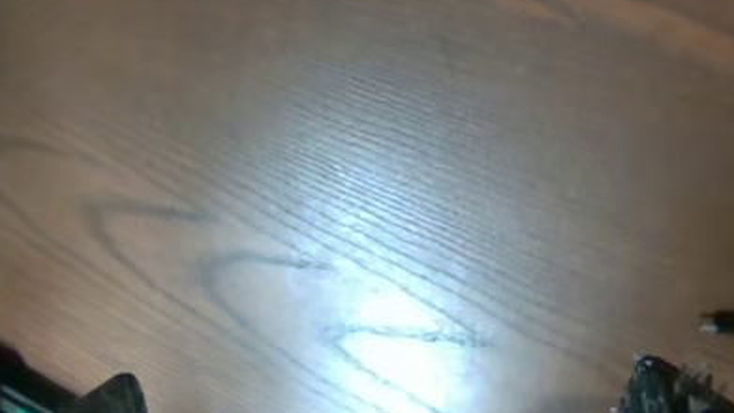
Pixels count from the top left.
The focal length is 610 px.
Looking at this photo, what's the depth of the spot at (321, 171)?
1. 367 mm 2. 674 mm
1
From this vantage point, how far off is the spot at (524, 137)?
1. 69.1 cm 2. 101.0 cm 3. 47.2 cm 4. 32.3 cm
4
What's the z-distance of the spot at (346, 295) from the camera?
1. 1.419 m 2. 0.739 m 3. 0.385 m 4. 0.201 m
3
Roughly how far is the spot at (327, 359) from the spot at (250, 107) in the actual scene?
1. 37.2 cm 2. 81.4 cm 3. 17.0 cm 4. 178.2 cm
3
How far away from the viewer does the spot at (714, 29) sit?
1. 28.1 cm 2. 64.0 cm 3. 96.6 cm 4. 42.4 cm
1
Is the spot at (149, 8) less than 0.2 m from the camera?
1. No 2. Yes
1
